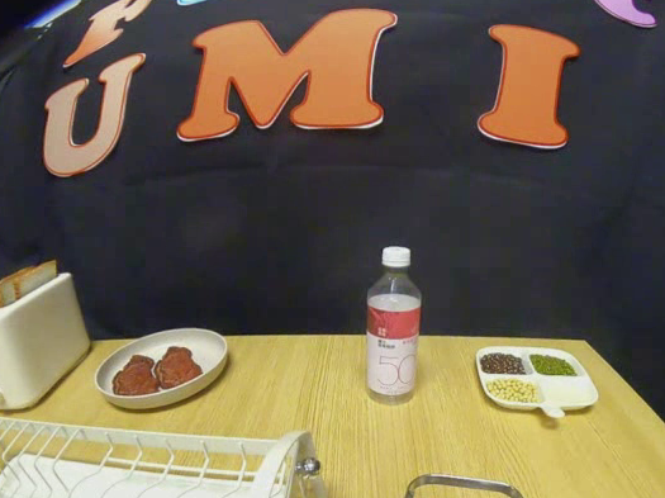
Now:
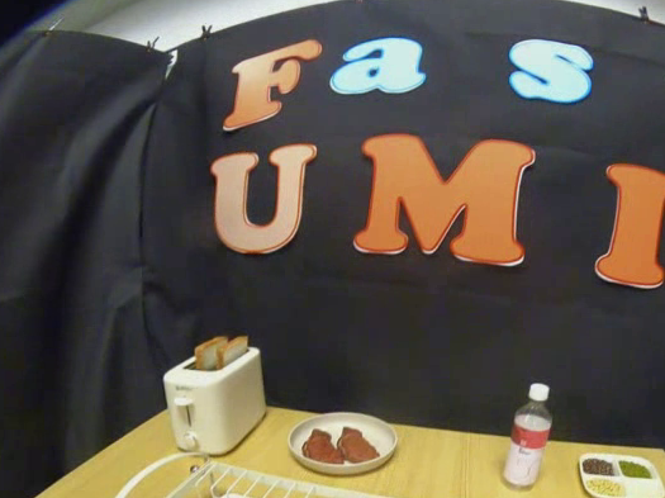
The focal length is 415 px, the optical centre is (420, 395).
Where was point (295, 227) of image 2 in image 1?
[117, 135]
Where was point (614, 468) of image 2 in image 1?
[525, 364]
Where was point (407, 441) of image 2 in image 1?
[246, 354]
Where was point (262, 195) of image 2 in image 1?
[88, 114]
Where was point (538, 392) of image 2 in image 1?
[397, 256]
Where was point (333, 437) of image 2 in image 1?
[153, 362]
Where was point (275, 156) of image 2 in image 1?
[104, 73]
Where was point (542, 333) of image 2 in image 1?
[416, 205]
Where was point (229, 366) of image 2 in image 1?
[25, 297]
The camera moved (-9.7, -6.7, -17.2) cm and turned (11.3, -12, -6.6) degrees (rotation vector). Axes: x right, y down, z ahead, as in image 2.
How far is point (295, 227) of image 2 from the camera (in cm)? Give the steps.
Match in image 1: (117, 135)
Lens distortion: too large to triangulate
Depth by eye ≈ 80.0 cm
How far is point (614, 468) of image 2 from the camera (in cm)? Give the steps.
Match in image 1: (525, 364)
Lens distortion: too large to triangulate
Depth by eye ≈ 66.4 cm
